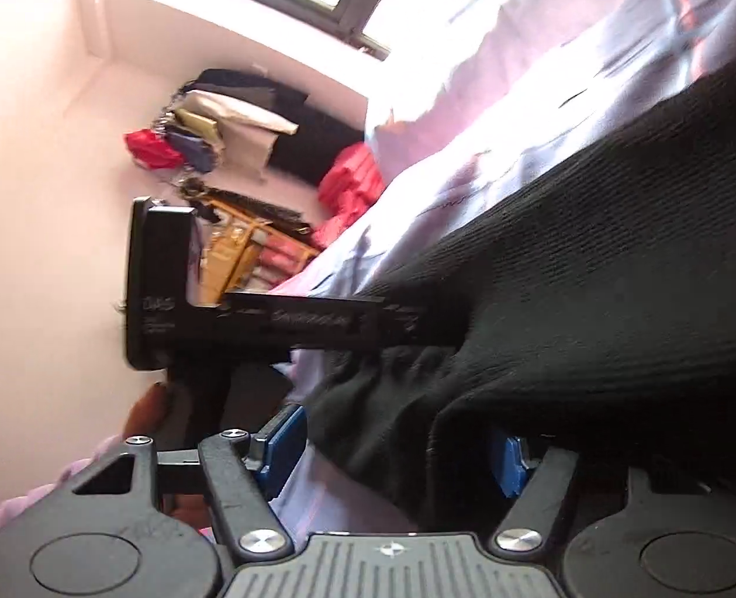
Measured from the camera, the farther of the spot at pixel [373, 151] and the spot at pixel [139, 99] is the spot at pixel [139, 99].
From where the picture was taken, the spot at pixel [33, 161] is about 5.9 feet away.
The z-distance from the camera to the spot at pixel [558, 152] is 0.7 feet.
The z-distance from the camera to the spot at pixel [33, 201] is 5.9 feet.
In the real scene, the spot at pixel [558, 152] and the spot at pixel [139, 99] are separated by 8.5 feet, point to point.
